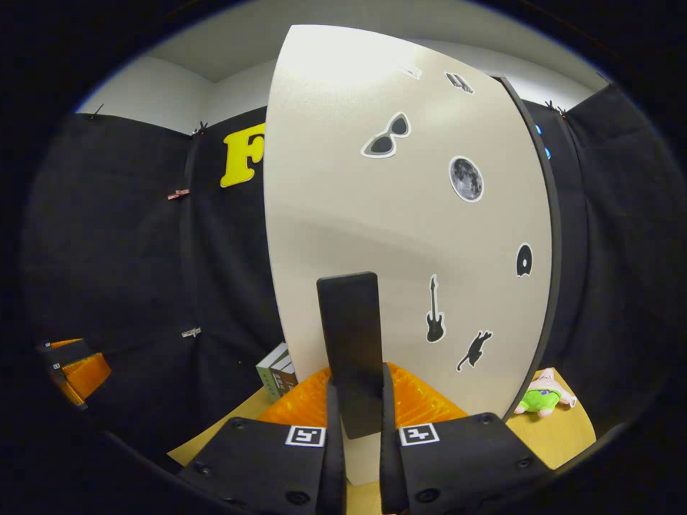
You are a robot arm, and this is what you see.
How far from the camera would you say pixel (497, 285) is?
6.6 inches, roughly.
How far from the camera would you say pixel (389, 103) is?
5.5 inches, roughly.
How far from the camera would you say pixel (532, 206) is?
6.6 inches, roughly.
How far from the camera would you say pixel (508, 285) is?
6.7 inches, roughly.
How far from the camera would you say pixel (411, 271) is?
5.9 inches, roughly.
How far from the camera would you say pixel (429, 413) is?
3.0 inches, roughly.
